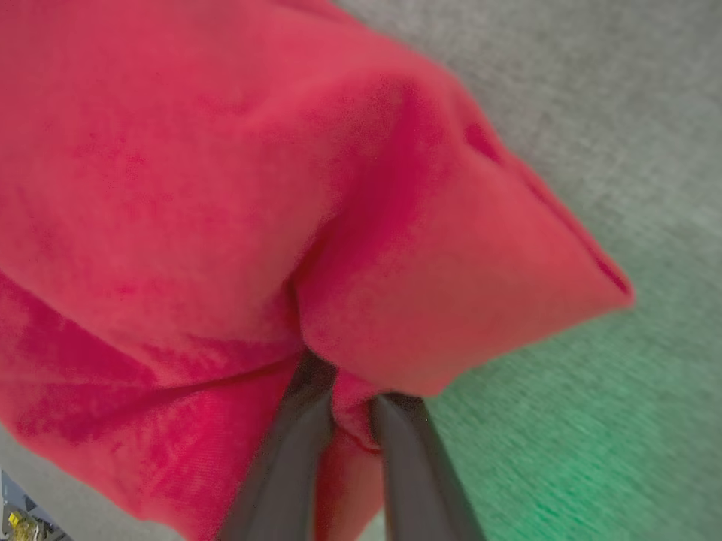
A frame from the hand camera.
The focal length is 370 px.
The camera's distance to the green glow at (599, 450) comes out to 76 millimetres.
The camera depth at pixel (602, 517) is 78 millimetres.
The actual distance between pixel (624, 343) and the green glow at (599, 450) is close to 23 millimetres.
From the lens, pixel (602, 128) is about 68 millimetres away.
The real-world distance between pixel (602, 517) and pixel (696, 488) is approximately 19 millimetres.
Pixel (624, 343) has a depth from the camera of 72 millimetres.
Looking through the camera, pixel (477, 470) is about 83 millimetres away.
